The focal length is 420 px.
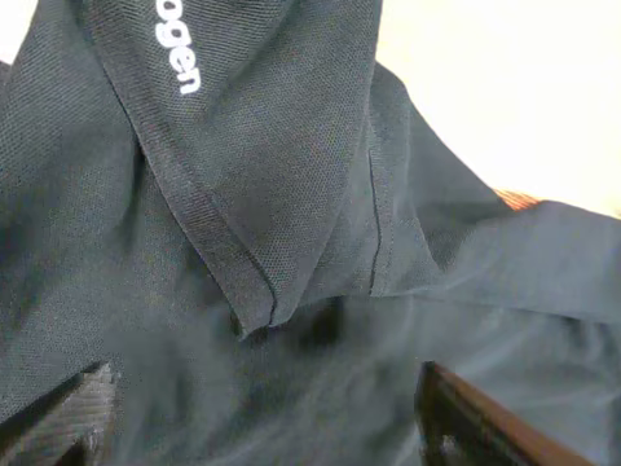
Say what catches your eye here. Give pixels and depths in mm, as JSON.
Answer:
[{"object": "collar", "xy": [230, 194], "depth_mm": 147}]

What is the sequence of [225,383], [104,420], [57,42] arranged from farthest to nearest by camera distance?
[225,383] > [57,42] > [104,420]

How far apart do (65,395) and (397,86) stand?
0.172 metres

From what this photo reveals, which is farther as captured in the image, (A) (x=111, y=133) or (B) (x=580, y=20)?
(B) (x=580, y=20)

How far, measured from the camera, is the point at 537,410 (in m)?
0.290

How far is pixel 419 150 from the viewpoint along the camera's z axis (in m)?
0.215

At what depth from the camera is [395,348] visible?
0.726 ft

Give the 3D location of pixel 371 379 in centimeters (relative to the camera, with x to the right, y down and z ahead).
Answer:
(3.1, 7.4, 21.6)

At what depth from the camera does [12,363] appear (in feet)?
0.420

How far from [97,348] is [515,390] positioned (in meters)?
0.250

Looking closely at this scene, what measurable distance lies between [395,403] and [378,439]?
20mm

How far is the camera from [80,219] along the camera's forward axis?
13.4cm

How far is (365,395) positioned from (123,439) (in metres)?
0.116

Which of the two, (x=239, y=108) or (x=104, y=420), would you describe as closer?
(x=104, y=420)

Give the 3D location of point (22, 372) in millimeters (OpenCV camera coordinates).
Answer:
(-96, 47, 130)

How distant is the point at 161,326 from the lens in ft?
0.525

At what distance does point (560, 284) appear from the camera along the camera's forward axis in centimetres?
26.7

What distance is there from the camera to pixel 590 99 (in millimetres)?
285
